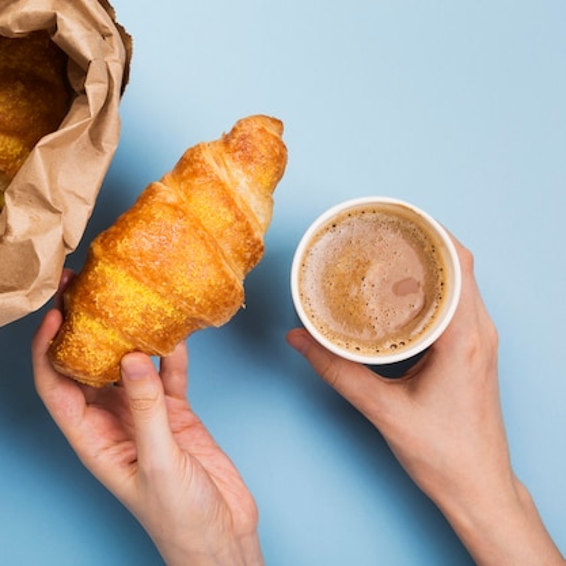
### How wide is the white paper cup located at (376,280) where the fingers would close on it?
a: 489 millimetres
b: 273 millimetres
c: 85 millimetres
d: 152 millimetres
c: 85 millimetres

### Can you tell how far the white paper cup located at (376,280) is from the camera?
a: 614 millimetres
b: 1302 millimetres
a: 614 millimetres

